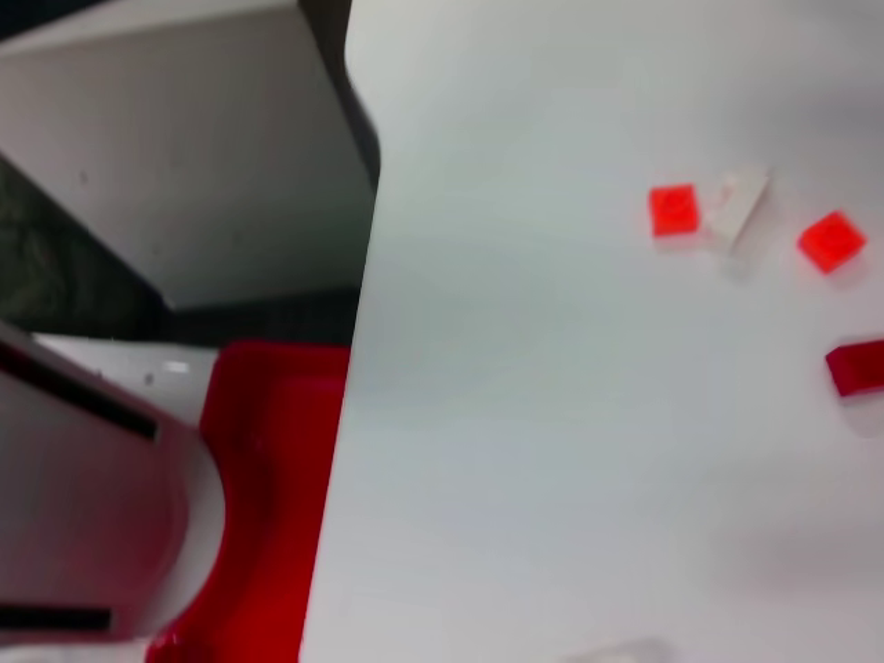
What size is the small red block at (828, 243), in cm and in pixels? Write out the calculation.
Real size ≈ 1.8 cm
Opposite edges: (811, 258), (851, 224)
Size in pixels = sqrt((851 - 811)^2 + (258 - 224)^2) = 52 px
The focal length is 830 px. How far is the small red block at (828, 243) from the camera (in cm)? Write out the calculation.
Depth = focal length * real size / size in pixels = 830 * 1.8 / 52 = 28.7 cm
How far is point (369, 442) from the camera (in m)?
0.298
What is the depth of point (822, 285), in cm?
29.6
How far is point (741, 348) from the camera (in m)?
0.292
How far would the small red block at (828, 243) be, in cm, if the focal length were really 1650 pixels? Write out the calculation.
Depth = focal length * real size / size in pixels = 1650 * 1.8 / 52 = 57.1 cm
